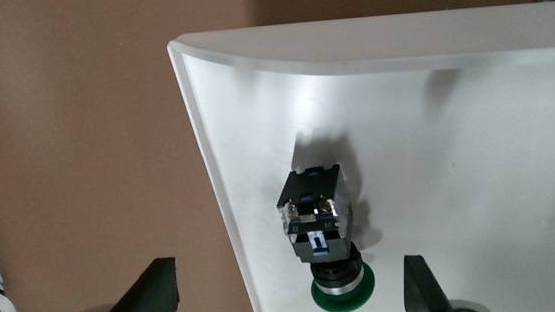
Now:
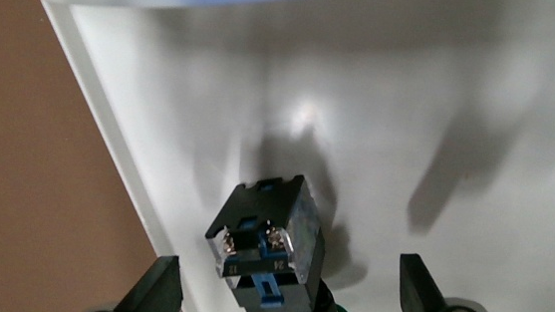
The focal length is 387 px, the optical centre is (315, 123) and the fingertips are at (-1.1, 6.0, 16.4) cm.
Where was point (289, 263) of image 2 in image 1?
[335, 223]
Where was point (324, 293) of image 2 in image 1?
[354, 248]
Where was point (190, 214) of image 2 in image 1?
[254, 193]
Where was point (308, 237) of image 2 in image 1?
[344, 208]
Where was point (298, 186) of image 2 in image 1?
[336, 173]
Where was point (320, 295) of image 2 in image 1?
[352, 248]
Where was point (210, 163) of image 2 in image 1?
[271, 157]
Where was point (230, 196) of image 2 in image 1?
[287, 180]
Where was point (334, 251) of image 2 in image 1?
[358, 220]
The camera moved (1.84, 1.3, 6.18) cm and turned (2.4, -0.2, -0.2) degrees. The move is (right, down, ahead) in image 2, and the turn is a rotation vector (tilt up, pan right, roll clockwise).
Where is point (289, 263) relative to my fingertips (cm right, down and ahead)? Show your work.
Match in image 1: (335, 223)
Lens distortion: small
With the camera's turn undone = (335, 223) rotated by (-2.4, 0.2, 0.2) degrees = (336, 241)
Parallax in x = 336 - 289 = 47 px
Pixels from centre = 336 - 315 = 21 px
Depth = (focal length * move right - pixels from centre * move ahead) / parallax = (387 * 1.84 - 21 * 6.18) / 47 = (712.08 - 129.78) / 47 = 582.3 / 47 = 12.4 cm
Right of the camera = (x - centre x) * depth / focal length = (289 - 315) * 12.4 / 387 = -0.8 cm
Down from the camera = (y - centre y) * depth / focal length = (263 - 123) * 12.4 / 387 = 4.5 cm
Offset = (right, down, depth) - fingertips = (-0.8, 4.5, 12.4) - (-1.1, 6.0, 16.4) = (0.3, -1.5, -4.0) cm
Would closing now pinch that exact spot? no
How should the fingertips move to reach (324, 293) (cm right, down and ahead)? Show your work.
Match in image 1: (354, 248)
Lens distortion: small
With the camera's turn undone = (354, 248) rotated by (-2.4, 0.2, 0.2) degrees = (355, 266)
Parallax in x = 355 - 324 = 31 px
Pixels from centre = 355 - 315 = 40 px
Depth = (focal length * move right - pixels from centre * move ahead) / parallax = (387 * 1.84 - 40 * 6.18) / 31 = (712.08 - 247.2) / 31 = 464.88 / 31 = 15.0 cm
Right of the camera = (x - centre x) * depth / focal length = (324 - 315) * 15.0 / 387 = 0.3 cm
Down from the camera = (y - centre y) * depth / focal length = (293 - 123) * 15.0 / 387 = 6.6 cm
Offset = (right, down, depth) - fingertips = (0.3, 6.6, 15.0) - (-1.1, 6.0, 16.4) = (1.4, 0.6, -1.4) cm
Would closing now pinch that exact spot? yes
